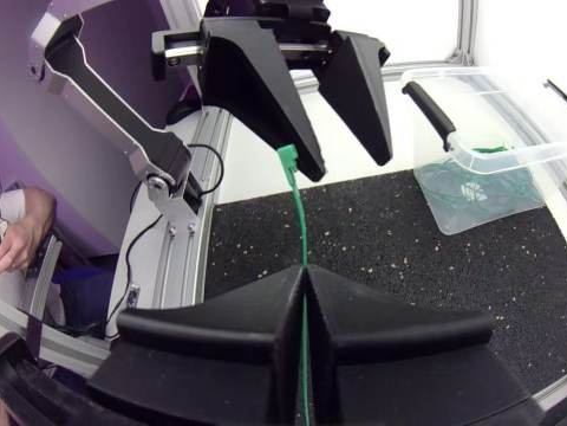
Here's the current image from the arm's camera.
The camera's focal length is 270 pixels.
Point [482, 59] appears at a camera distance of 49.7 cm.
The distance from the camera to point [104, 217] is 133.3 cm.
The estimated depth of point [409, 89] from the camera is 26.8 cm.
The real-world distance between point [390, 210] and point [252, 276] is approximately 22.7 cm.
